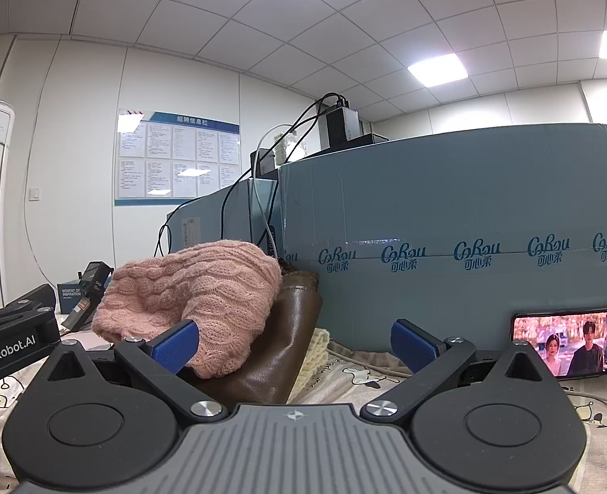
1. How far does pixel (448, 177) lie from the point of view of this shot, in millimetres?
293
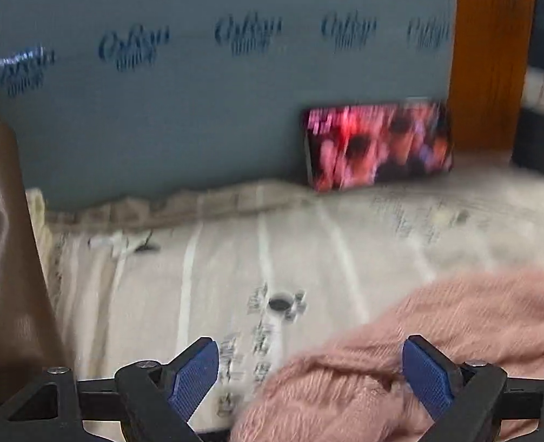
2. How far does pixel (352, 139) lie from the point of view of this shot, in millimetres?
337
